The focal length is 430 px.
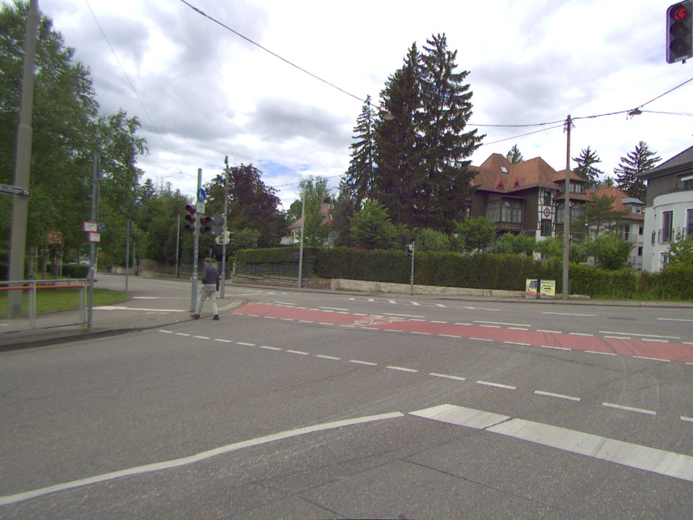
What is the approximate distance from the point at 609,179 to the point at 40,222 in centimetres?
8138

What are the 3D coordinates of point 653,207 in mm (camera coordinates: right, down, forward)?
(24686, -4051, 32929)

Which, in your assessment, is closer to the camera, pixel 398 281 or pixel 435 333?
pixel 435 333

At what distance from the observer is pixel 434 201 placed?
4138 centimetres

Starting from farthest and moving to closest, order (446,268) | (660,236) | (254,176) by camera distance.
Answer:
(254,176) → (660,236) → (446,268)

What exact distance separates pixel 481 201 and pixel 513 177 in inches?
192

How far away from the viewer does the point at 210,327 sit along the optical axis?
10.0 meters

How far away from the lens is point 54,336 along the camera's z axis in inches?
339

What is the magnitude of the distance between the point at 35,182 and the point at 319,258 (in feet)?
66.0

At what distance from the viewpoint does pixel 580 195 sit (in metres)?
49.0

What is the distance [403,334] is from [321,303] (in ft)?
23.3

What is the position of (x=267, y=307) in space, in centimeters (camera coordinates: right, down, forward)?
(-254, 149, 1405)

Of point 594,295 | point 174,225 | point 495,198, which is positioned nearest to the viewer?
point 594,295

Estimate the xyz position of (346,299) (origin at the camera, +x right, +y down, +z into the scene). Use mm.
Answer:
(15, 1592, 17837)

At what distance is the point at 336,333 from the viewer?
8826 mm

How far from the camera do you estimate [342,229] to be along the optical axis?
59700 mm

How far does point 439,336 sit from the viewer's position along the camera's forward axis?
8381 mm

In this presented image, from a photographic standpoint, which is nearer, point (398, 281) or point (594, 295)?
point (594, 295)

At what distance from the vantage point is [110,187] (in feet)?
66.4

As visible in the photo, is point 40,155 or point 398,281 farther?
point 398,281

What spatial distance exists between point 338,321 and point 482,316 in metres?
4.23

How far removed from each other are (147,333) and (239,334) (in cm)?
206

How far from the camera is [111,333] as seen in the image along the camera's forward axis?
9386mm
